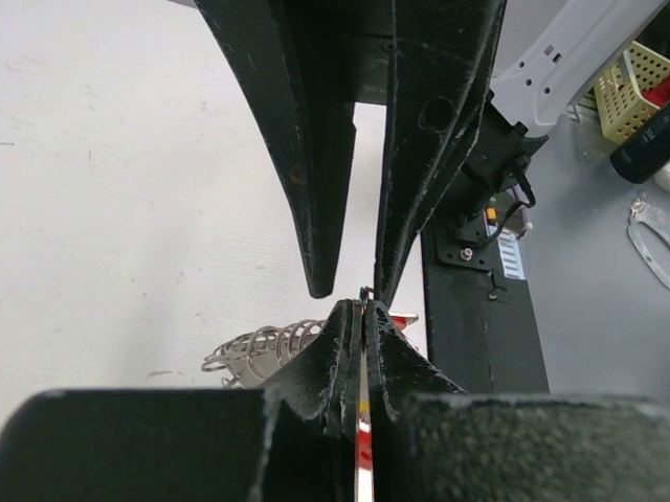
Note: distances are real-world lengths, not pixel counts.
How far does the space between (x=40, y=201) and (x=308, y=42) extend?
0.391 m

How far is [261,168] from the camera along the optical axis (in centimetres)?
50.5

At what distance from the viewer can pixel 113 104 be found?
0.499m

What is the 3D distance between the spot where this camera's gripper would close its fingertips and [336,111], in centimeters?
6.7

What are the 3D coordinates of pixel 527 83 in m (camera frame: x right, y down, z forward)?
(0.188, -0.164, 0.431)

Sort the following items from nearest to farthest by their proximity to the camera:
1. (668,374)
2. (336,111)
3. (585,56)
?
(336,111)
(585,56)
(668,374)

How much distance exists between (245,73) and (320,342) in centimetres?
7.4

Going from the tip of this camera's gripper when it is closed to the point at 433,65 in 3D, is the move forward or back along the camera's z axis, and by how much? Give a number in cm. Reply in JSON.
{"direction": "back", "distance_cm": 4.2}

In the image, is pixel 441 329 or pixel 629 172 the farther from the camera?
pixel 629 172

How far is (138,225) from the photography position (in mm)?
432

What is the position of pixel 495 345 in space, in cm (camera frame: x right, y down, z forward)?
(16.8, 9.9, 46.1)

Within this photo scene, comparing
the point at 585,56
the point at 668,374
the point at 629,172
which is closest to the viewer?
the point at 585,56

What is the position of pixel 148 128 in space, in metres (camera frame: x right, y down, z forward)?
(-0.196, -0.130, 0.495)

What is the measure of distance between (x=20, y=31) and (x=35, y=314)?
344 millimetres

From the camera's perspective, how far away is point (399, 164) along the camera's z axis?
12.9cm

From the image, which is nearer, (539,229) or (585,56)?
(585,56)

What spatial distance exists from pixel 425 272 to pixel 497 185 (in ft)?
0.419

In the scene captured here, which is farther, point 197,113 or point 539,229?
point 539,229

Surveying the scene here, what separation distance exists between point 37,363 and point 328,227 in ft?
0.992

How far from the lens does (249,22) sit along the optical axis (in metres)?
0.112

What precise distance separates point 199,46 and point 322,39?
20.50 inches

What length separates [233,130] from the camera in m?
0.524

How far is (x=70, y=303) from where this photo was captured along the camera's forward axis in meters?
0.380

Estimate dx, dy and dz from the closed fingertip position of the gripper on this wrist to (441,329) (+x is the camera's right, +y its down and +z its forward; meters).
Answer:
(0.099, 0.060, 0.306)

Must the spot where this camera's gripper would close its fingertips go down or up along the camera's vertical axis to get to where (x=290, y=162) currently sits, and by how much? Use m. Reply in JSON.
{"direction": "up", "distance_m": 0.047}

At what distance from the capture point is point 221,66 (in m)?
0.575

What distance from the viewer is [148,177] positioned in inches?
18.21
